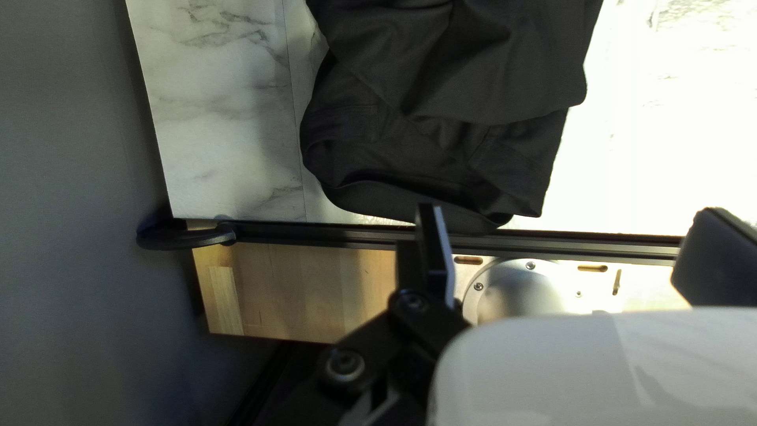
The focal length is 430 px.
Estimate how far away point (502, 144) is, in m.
0.351
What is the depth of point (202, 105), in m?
0.424
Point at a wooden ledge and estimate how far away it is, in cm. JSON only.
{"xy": [316, 292], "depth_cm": 49.3}
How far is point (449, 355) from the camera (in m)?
0.074
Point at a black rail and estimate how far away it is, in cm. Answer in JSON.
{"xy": [316, 235], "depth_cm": 44.3}
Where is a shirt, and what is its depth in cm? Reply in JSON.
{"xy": [450, 103], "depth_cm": 33.6}
